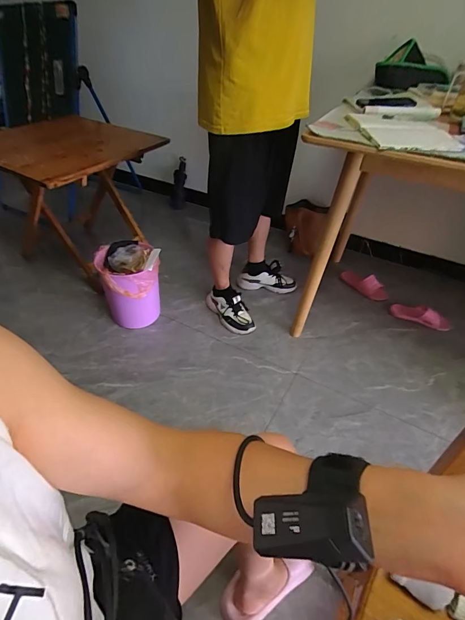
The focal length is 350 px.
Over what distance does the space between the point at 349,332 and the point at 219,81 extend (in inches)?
38.50

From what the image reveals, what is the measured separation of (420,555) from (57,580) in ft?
0.72

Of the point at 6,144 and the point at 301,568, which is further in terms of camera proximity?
the point at 6,144

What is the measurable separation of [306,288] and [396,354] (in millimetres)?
442

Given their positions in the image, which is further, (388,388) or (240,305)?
(240,305)

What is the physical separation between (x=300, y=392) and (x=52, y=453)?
994 mm

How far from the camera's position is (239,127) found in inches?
37.69

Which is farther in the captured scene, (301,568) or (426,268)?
(426,268)

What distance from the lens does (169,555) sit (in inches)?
18.44

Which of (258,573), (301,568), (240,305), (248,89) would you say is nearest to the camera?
(258,573)

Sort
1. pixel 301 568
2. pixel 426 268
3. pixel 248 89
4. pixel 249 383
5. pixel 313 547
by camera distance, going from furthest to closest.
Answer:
pixel 426 268 → pixel 249 383 → pixel 248 89 → pixel 301 568 → pixel 313 547

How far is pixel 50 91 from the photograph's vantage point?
1.59 meters

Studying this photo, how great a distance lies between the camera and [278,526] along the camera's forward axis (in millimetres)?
208

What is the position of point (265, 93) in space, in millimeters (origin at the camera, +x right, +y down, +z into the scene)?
(84, -557, 898)

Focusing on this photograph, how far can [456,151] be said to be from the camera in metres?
0.82

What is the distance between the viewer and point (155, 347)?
127.9 centimetres

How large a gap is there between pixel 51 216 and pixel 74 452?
4.338 feet

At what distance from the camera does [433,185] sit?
1.33m

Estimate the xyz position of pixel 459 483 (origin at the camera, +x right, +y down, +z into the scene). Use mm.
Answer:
(131, 100, 202)

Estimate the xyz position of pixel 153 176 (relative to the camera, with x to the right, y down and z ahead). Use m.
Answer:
(-0.458, -0.777, 2.030)

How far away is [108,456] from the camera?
253 millimetres

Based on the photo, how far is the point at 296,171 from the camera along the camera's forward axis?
1511 millimetres

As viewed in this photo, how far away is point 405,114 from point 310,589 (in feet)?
4.11
